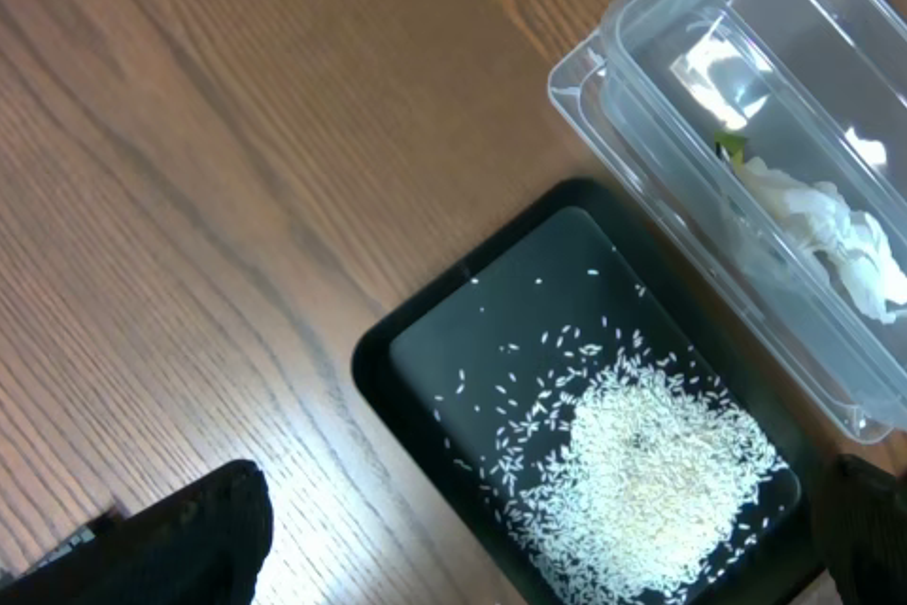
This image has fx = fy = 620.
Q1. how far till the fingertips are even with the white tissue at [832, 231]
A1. 26.3 centimetres

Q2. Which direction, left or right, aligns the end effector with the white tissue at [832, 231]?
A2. right

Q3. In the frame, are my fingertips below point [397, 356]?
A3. yes

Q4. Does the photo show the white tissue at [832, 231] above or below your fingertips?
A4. above

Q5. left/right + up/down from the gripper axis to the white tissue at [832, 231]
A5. right: 17.3 centimetres, then down: 6.3 centimetres

